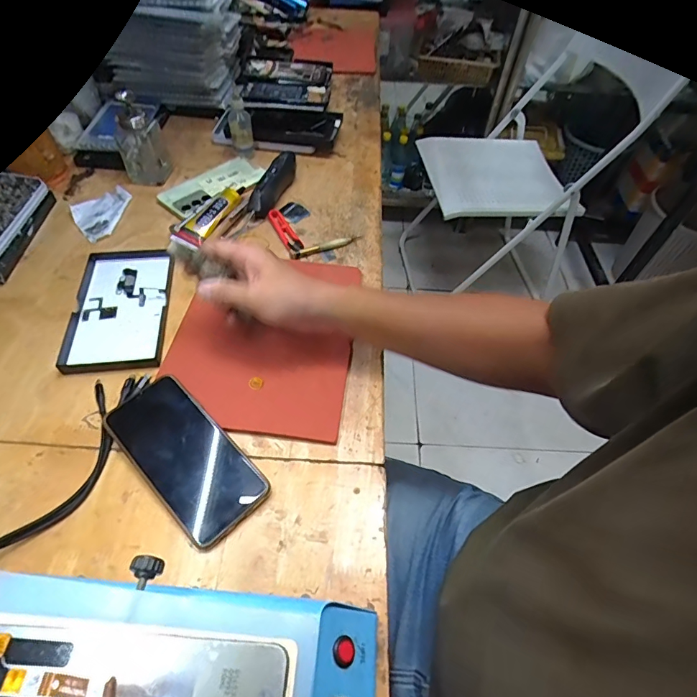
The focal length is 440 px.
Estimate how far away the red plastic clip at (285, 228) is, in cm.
61.3
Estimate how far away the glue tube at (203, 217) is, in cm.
60.9
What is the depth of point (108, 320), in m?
0.510
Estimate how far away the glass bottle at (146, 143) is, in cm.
65.4
